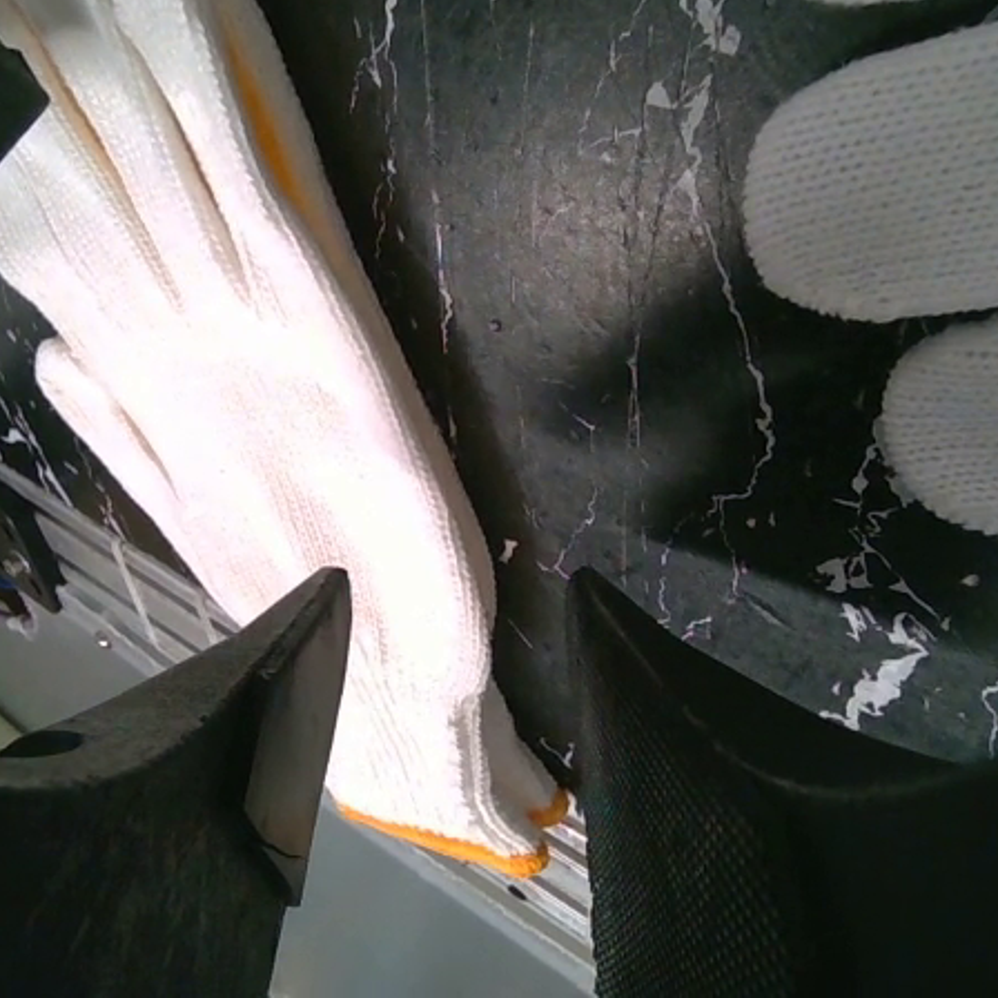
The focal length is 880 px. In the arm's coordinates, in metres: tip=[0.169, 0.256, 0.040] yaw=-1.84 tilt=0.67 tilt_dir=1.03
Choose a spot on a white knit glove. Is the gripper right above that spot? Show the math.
White knit glove: at (992, 163)
Where the gripper would land: (548, 501)
Gap right in the image ≈ 0.053 m
Gap up in the image ≈ 0.080 m
Image right, in the arm's axes = (cos(yaw), sin(yaw)) = (cos(-1.84), sin(-1.84)) = (-0.266, -0.964)
Image up, in the arm's axes = (-sin(yaw), cos(yaw)) = (0.964, -0.266)
Move = gap right * image right + gap up * image up = 0.053 * (-0.266, -0.964) + 0.080 * (0.964, -0.266) = (0.063, -0.072) m
Target = tip + move = (0.169, 0.256) + (0.063, -0.072) = (0.232, 0.184) m
Distance to move = sqrt(0.063^2 + (-0.072)^2) = 0.096 m
Lined up (within 0.02 m)? 0.096 >= 0.02, so no
